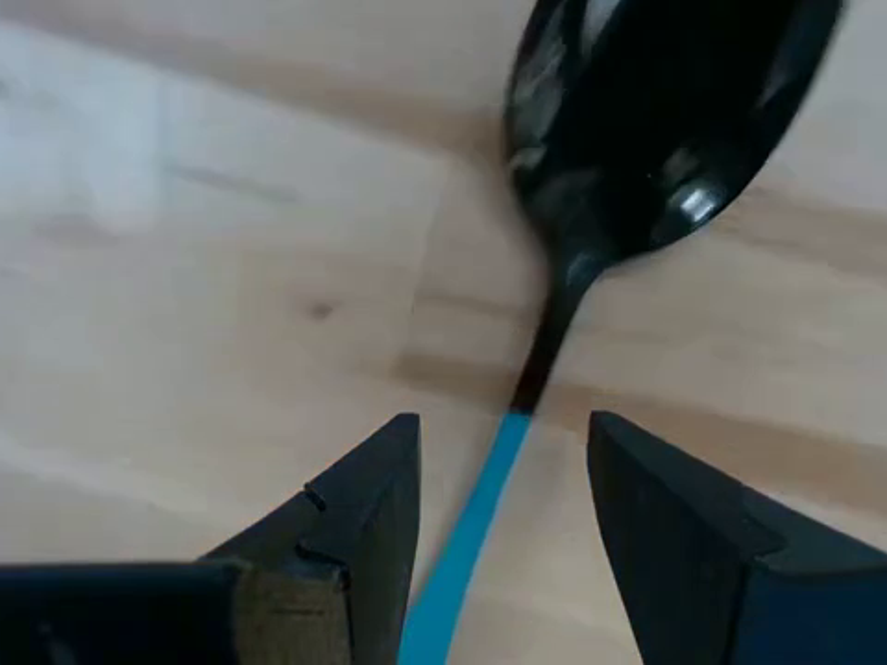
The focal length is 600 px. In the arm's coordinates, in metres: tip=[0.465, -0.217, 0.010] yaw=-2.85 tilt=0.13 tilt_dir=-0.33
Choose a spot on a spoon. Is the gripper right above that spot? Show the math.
Spoon: at (658, 84)
Spot straight below the gripper: (512, 411)
Error right in the image ≈ 0.021 m
Error up in the image ≈ 0.059 m
Image right, in the arm's axes = (cos(yaw), sin(yaw)) = (cos(-2.85), sin(-2.85)) = (-0.958, -0.287)
Image up, in the arm's axes = (-sin(yaw), cos(yaw)) = (0.287, -0.958)
Move = error right × image right + error up × image up = 0.021 × (-0.958, -0.287) + 0.059 × (0.287, -0.958) = (-0.003, -0.063) m
Target = tip + move = (0.465, -0.217) + (-0.003, -0.063) = (0.462, -0.280) m
Length of the move = √((-0.003)² + (-0.063)²) = 0.063 m
Lined up (within 0.02 m)? 0.063 ≥ 0.02, so no
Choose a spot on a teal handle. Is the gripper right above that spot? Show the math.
Teal handle: at (433, 617)
Spot straight below the gripper: (512, 411)
Error right in the image ≈ -0.016 m
Error up in the image ≈ -0.051 m
Image right, in the arm's axes = (cos(yaw), sin(yaw)) = (cos(-2.85), sin(-2.85)) = (-0.958, -0.287)
Image up, in the arm's axes = (-sin(yaw), cos(yaw)) = (0.287, -0.958)
Move = error right × image right + error up × image up = -0.016 × (-0.958, -0.287) + (-0.051) × (0.287, -0.958) = (0.001, 0.053) m
Target = tip + move = (0.465, -0.217) + (0.001, 0.053) = (0.466, -0.164) m
Length of the move = √(0.001² + 0.053²) = 0.053 m
Lined up (within 0.02 m)? 0.053 ≥ 0.02, so no
